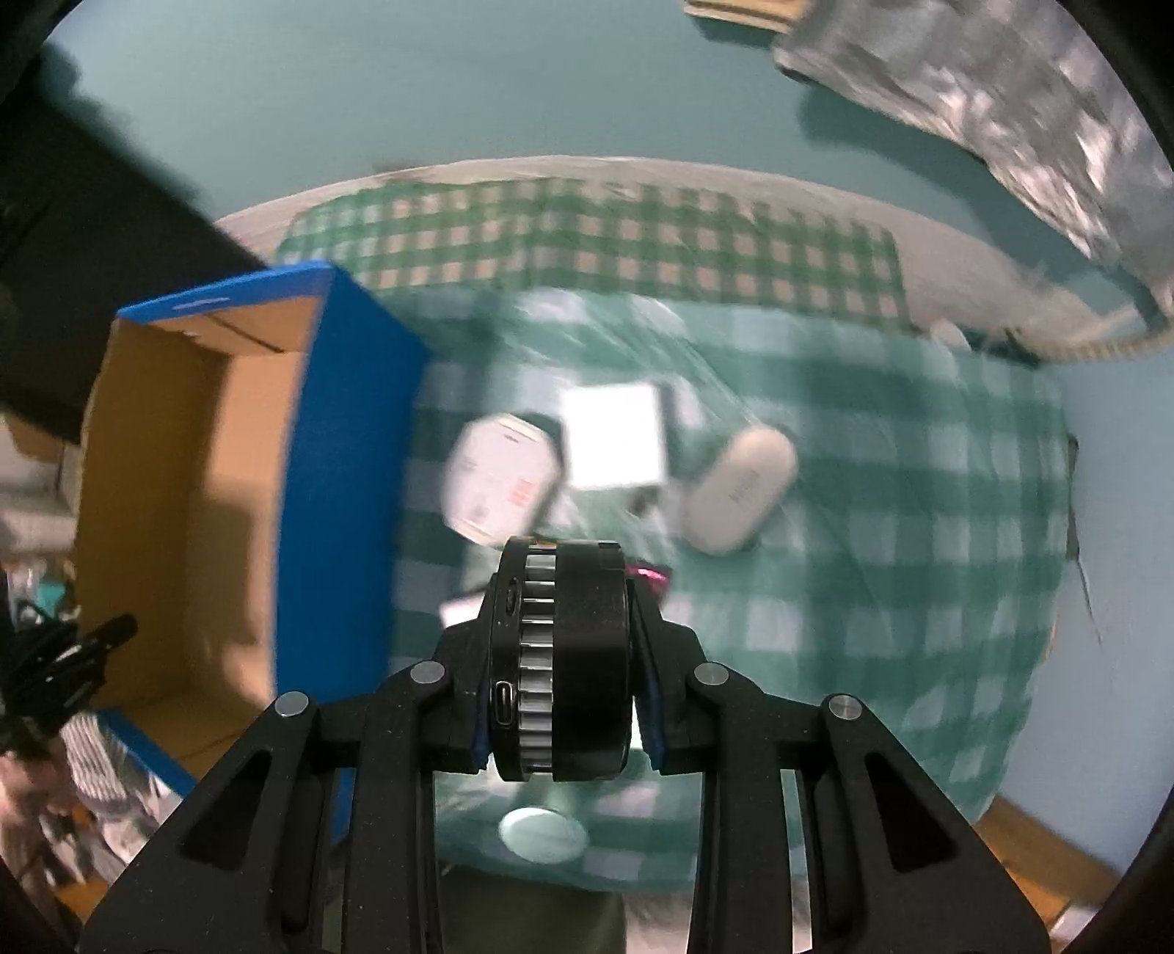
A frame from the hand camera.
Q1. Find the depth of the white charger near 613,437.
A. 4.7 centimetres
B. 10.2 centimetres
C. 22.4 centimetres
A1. C.

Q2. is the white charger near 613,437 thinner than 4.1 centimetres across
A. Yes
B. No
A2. B.

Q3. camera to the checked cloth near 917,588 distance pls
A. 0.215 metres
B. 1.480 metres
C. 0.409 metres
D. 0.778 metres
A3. A.

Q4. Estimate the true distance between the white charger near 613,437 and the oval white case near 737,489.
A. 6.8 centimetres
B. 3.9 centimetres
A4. A.

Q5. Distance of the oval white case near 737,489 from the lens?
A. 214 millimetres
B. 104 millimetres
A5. A.

